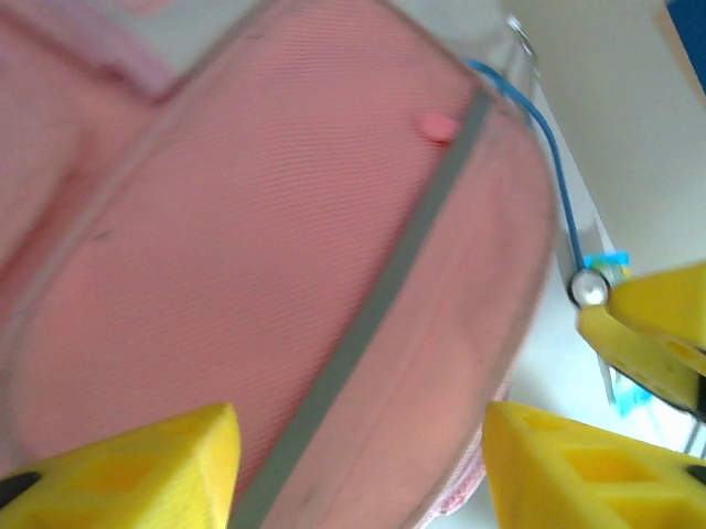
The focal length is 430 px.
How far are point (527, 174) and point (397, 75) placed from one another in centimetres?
7.5

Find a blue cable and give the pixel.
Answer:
(557,166)

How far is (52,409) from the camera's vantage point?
123 millimetres

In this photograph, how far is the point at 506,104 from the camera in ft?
0.684

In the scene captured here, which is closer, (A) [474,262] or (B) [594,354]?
(A) [474,262]

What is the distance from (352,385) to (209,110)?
109mm

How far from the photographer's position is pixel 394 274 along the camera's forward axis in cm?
16.9

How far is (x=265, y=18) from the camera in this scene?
168 mm

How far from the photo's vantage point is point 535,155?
7.93 inches

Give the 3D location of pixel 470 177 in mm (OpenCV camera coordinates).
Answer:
(51, -37, 189)

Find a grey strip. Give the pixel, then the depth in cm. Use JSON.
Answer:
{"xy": [375, 320], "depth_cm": 16.3}

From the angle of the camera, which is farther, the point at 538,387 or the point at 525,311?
the point at 538,387

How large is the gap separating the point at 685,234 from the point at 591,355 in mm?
243

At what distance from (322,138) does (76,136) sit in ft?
0.280

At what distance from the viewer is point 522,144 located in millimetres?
201

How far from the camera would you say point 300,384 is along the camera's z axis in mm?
154

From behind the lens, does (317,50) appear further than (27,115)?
Yes

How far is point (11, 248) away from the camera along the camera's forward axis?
123 millimetres

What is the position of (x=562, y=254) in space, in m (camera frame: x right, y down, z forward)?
(0.232, -0.009, 0.481)
